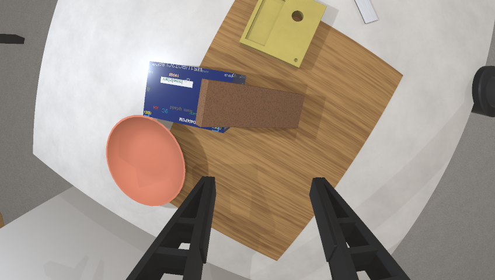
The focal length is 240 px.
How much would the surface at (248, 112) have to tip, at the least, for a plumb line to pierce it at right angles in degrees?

About 48 deg.

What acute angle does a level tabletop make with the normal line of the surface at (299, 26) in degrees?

About 90 deg.

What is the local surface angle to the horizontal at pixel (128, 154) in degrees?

About 29 deg.

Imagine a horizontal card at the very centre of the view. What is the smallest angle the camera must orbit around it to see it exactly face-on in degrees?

About 16 deg.

